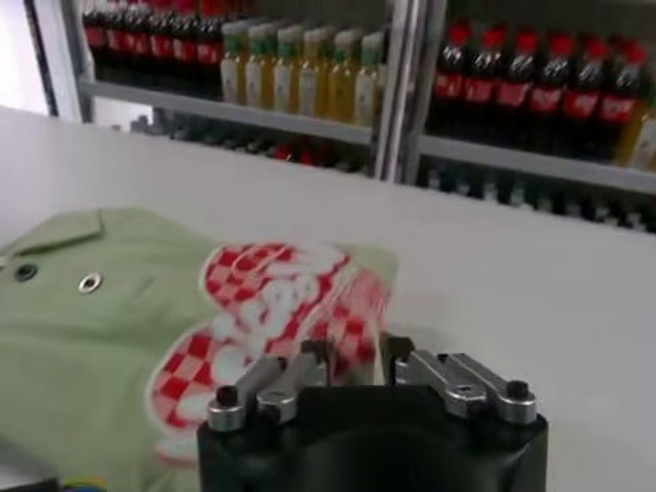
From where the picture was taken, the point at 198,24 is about 1131 millimetres away.
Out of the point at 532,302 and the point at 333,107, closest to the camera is the point at 532,302.
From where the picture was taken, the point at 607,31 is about 1111 millimetres away.
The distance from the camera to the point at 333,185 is 544 millimetres.
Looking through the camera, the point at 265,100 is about 1146 millimetres away.
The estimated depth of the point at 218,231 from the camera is 424 millimetres.
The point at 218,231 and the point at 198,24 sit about 919 millimetres from each other.
